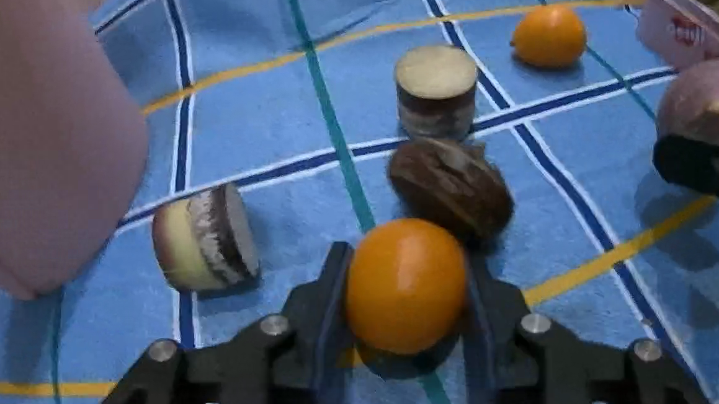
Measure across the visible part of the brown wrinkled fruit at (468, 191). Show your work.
Physical size ≈ 4.1 cm
Endpoints: (394, 153), (511, 214)
Size in the image = √((511 - 394)² + (214 - 153)²) = 132 px
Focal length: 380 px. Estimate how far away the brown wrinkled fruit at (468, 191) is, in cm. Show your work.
Depth = focal length · physical size / size in the image = 380 · 4.1 / 132 = 11.8 cm
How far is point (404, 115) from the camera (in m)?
0.154
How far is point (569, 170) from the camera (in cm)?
14.9
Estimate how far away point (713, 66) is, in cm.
9.6
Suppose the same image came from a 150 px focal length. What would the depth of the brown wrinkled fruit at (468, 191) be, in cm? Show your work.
Depth = focal length · physical size / size in the image = 150 · 4.1 / 132 = 4.7 cm
